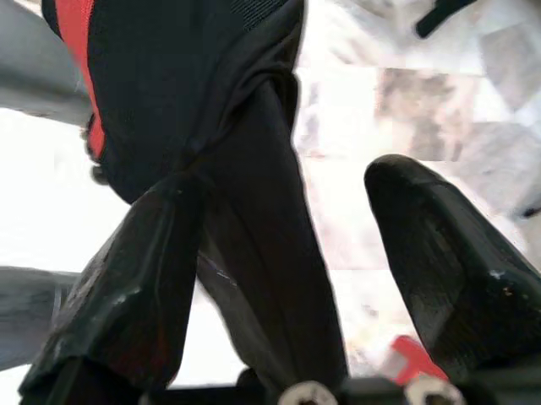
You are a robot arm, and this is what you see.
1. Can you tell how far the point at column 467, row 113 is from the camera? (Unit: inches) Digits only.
38.8
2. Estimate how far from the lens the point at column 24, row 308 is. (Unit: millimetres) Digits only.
266
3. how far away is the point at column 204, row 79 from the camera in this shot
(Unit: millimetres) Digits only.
97
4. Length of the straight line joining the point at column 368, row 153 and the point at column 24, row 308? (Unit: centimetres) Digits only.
83.7
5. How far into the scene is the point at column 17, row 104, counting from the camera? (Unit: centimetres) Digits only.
26.8
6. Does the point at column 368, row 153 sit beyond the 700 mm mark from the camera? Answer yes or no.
yes
